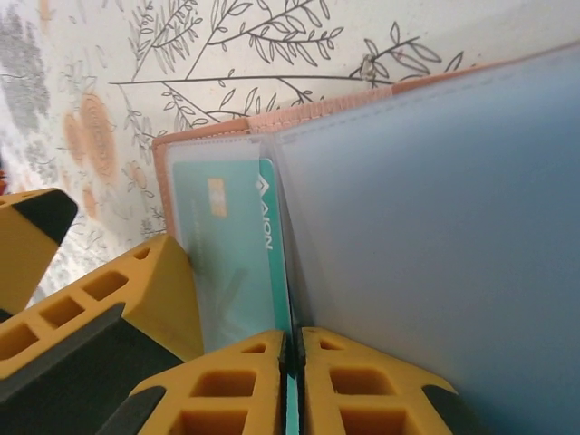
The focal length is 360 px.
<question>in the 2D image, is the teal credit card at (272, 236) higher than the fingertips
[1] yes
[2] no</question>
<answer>[1] yes</answer>
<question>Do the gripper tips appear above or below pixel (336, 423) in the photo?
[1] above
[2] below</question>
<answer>[1] above</answer>
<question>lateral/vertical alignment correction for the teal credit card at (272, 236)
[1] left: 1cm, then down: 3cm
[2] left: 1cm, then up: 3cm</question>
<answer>[2] left: 1cm, then up: 3cm</answer>
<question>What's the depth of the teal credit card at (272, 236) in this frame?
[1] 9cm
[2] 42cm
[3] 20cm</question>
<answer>[1] 9cm</answer>
